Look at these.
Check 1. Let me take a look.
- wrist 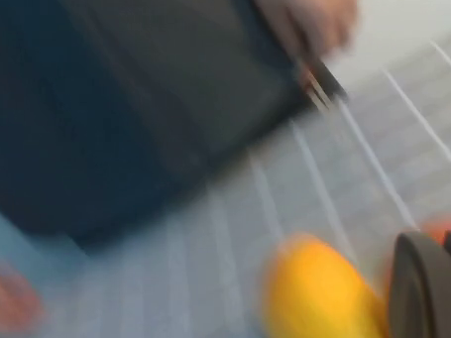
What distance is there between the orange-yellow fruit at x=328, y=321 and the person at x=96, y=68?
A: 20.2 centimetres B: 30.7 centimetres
B
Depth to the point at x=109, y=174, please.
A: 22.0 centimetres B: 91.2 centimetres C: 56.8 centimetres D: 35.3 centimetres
C
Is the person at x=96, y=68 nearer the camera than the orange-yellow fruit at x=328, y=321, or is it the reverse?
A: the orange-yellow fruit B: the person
A
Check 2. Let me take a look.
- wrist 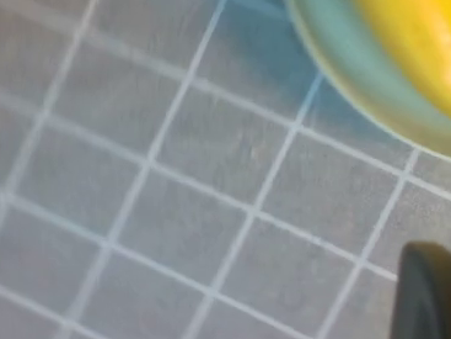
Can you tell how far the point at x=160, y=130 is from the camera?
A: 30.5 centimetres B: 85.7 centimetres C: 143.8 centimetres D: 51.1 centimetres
A
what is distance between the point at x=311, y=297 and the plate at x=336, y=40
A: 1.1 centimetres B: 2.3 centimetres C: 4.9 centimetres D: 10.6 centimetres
D
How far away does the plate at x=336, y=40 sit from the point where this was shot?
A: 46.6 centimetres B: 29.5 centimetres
B
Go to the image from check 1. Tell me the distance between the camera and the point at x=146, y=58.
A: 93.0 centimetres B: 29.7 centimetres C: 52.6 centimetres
C
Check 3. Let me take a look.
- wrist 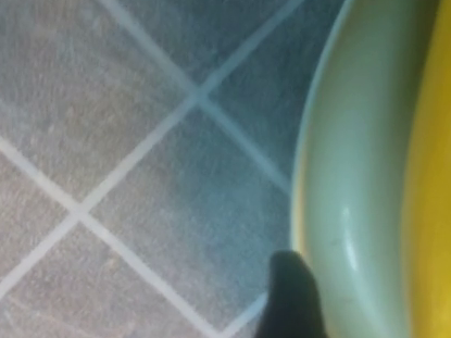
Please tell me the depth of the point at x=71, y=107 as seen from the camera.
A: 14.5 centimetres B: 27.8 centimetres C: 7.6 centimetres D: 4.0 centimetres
A
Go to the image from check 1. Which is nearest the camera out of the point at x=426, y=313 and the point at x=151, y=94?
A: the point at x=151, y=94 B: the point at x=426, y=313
B
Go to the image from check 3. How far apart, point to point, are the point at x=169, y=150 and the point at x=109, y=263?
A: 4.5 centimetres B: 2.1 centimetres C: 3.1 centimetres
C
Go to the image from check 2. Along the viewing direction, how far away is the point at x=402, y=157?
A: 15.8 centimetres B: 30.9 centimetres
B
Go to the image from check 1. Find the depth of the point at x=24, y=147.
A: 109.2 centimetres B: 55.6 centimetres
B
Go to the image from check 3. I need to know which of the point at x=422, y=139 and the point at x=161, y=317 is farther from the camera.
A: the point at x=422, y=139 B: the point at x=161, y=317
B
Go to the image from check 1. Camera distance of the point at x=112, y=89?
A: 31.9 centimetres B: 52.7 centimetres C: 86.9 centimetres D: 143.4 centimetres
B
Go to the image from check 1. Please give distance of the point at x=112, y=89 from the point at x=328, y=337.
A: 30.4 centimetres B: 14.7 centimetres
A
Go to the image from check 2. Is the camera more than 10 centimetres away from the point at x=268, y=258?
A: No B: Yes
B
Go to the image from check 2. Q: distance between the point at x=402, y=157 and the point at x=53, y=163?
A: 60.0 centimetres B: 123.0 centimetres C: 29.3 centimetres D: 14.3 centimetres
D
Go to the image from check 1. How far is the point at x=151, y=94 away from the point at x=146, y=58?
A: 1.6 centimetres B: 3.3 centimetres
B
